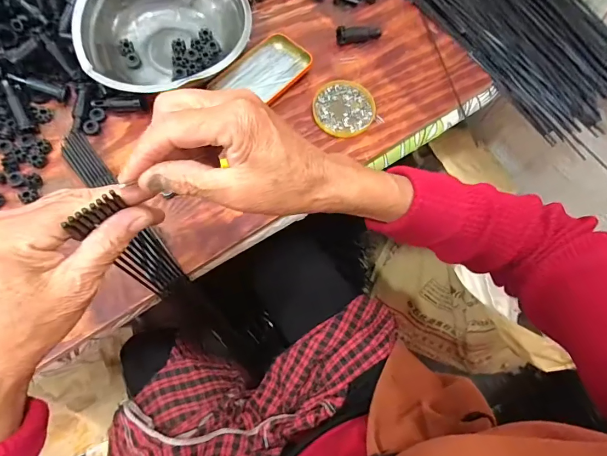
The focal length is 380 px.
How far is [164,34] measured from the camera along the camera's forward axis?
1.779 feet

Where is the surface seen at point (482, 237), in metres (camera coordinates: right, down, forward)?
(0.140, 0.007, 0.298)

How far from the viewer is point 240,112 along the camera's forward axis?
22.5 cm

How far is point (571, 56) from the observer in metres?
0.589

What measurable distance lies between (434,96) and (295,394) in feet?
1.566

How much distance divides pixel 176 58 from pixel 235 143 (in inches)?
14.77

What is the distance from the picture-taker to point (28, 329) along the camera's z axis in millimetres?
218

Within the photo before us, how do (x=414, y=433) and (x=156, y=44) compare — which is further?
(x=156, y=44)

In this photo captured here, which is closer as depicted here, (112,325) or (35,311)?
(35,311)

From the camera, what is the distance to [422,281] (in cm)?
104.2

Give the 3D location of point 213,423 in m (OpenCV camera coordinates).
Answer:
(-0.129, 0.283, 0.553)

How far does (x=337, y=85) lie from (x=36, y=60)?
1.316ft

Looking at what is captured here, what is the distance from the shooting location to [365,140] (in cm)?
51.9

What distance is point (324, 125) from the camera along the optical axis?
0.519m

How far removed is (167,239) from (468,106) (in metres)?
0.479

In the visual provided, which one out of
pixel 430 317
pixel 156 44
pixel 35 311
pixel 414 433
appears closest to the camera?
pixel 35 311

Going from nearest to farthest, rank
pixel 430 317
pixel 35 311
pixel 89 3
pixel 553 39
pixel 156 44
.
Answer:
pixel 35 311
pixel 89 3
pixel 156 44
pixel 553 39
pixel 430 317

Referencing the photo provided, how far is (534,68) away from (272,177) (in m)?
0.557

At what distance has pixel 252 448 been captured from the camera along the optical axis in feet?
1.734

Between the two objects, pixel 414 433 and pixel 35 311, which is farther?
pixel 414 433

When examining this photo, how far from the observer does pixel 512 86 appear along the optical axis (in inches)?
23.20

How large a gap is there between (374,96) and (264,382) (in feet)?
1.515

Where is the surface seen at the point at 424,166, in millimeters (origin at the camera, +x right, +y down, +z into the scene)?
(272, -137, 863)
